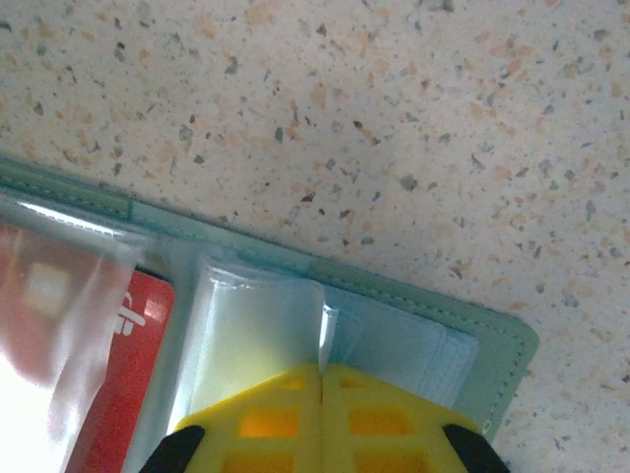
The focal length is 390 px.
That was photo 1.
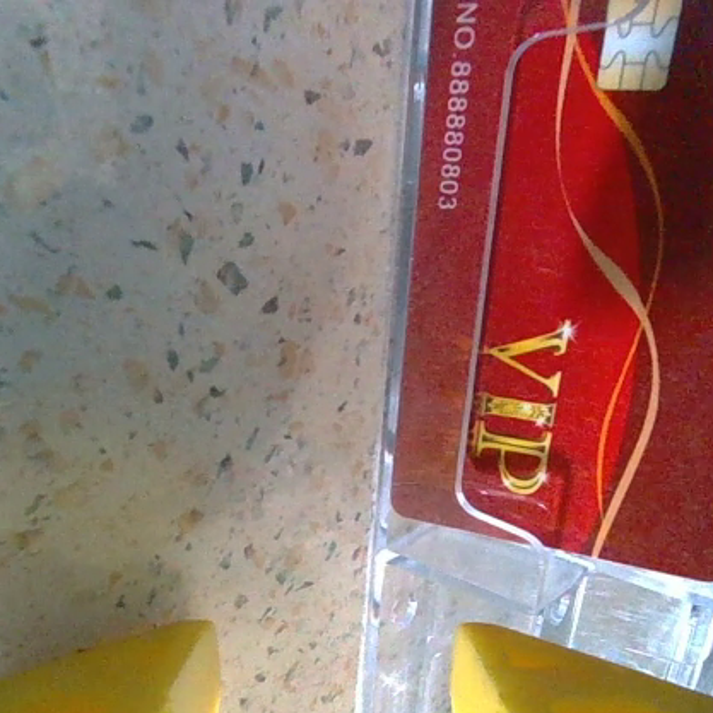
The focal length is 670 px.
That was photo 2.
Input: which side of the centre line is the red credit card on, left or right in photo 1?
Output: Left.
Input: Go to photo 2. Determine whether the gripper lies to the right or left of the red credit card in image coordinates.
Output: Left.
